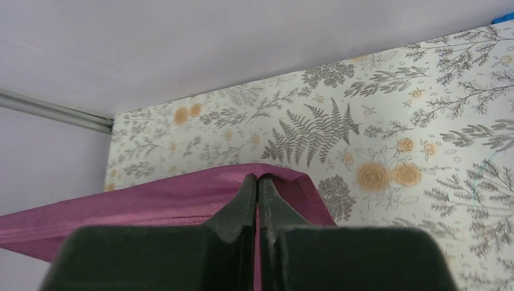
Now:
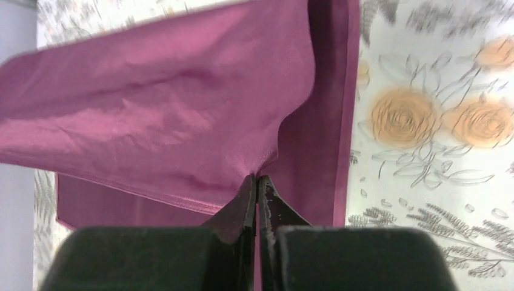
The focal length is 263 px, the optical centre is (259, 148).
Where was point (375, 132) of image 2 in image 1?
[361, 186]
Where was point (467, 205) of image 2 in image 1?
[412, 214]
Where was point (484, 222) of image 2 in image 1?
[422, 221]
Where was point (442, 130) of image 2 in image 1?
[392, 180]
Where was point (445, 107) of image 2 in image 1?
[390, 169]
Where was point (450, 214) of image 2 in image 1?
[406, 221]
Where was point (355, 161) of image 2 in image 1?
[354, 202]
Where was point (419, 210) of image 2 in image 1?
[392, 221]
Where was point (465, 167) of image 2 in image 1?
[406, 196]
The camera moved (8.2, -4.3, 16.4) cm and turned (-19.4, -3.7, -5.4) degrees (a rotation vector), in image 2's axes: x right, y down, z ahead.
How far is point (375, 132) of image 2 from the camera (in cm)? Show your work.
In image 1: (361, 186)
Lens distortion: small
Without the rotation = (361, 186) rotated by (19.4, 3.7, 5.4) degrees = (382, 107)
Parallax in y = 107 − 132 = -25 px
Pixels from centre = 107 − 148 = -41 px
Depth = (focal length × move down − pixels from centre × move ahead) / parallax = (263 × (-4.3) − (-41) × 16.4) / (-25) = (-1130.9 − (-672.4)) / (-25) = -458.5 / (-25) = 18.3 cm
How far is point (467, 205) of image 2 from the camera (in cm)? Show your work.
In image 1: (412, 214)
Lens distortion: small
Without the rotation = (412, 214) rotated by (19.4, 3.7, 5.4) degrees = (427, 139)
Parallax in y = 139 − 205 = -66 px
Pixels from centre = 139 − 148 = -9 px
Depth = (focal length × move down − pixels from centre × move ahead) / parallax = (263 × (-4.3) − (-9) × 16.4) / (-66) = (-1130.9 − (-147.6)) / (-66) = -983.3 / (-66) = 14.9 cm
